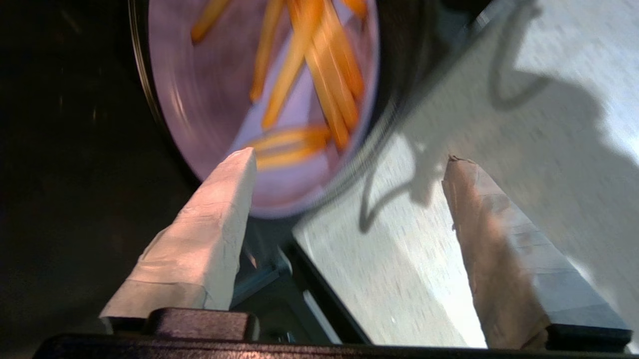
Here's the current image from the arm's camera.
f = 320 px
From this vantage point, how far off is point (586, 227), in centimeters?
Maybe 18.0 cm.
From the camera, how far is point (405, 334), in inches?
10.8 in, roughly.
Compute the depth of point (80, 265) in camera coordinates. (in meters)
0.274 m from the camera.
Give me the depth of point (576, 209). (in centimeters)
The camera is 18.1 cm from point (576, 209).
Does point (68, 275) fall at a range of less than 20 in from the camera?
Yes
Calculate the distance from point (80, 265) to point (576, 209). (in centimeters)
Somewhere around 36.7 cm.
